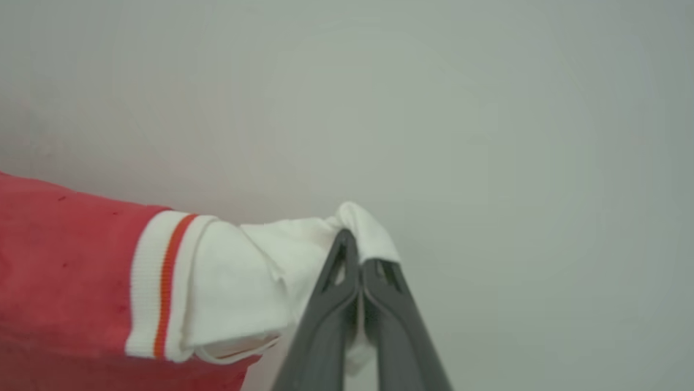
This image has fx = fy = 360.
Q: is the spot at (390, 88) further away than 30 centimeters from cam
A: Nope.
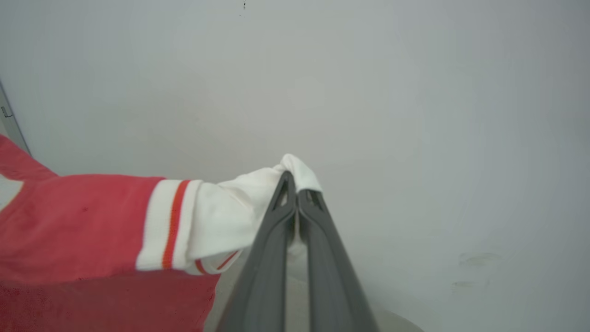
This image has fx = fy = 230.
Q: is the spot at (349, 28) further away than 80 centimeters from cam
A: Nope.
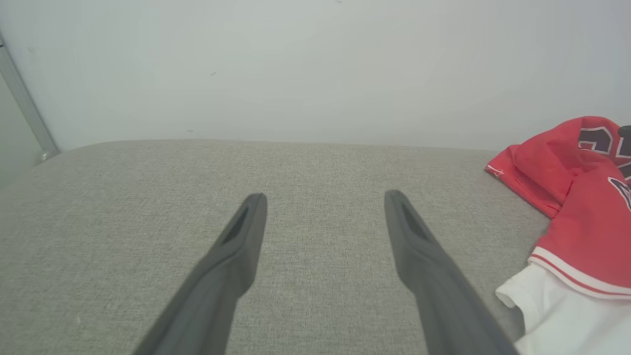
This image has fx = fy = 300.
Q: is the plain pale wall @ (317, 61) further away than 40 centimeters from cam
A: Yep.
